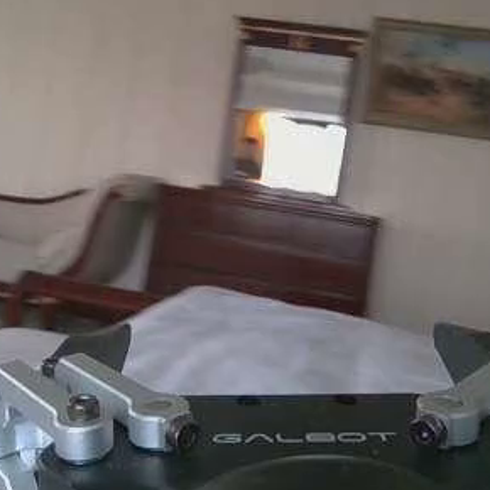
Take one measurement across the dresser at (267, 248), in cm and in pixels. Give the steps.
Physical size ≈ 107.1 cm
Edge pixels: (153, 236), (372, 259)
Size in the image = √((372 − 153)² + (259 − 236)²) = 220 px
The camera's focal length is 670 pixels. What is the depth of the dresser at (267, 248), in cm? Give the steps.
Distance from the camera = focal length × physical size ÷ size in the image = 670 × 107.1 ÷ 220 = 326.2 cm
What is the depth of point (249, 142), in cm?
365.6
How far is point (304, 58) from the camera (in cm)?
361.8
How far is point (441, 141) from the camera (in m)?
3.54
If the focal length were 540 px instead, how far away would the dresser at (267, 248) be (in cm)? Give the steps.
Distance from the camera = focal length × physical size ÷ size in the image = 540 × 107.1 ÷ 220 = 262.9 cm
